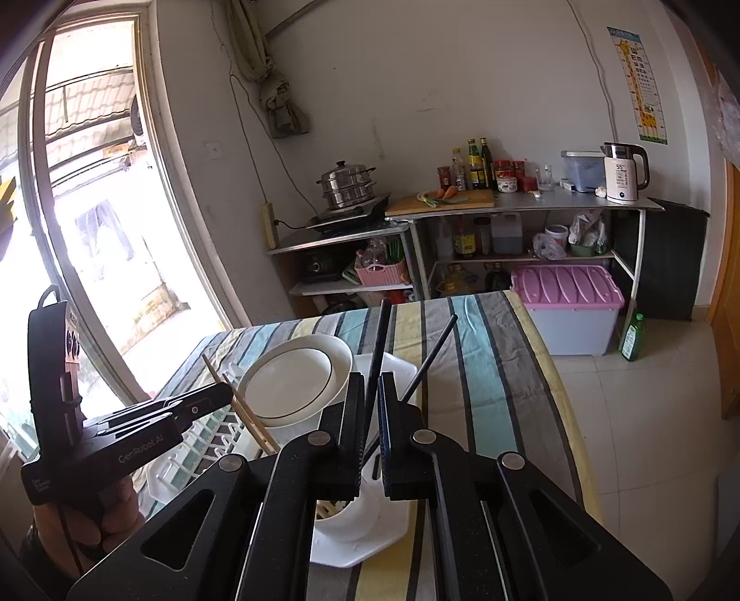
camera-to-pixel (x=124, y=297) distance ... 2.18m.
3D distance between pixel (x=539, y=453) and pixel (x=399, y=313) ... 0.35m.
spatial distance pixel (x=374, y=499) to pixel (x=124, y=297) ... 3.25m.
pixel (x=132, y=246) depth from viewpoint ... 2.03m.
measured depth of pixel (x=539, y=453) ... 0.22m.
foreground pick, pixel (x=399, y=313) vs pixel (x=274, y=250) ... Pixel (x=399, y=313).
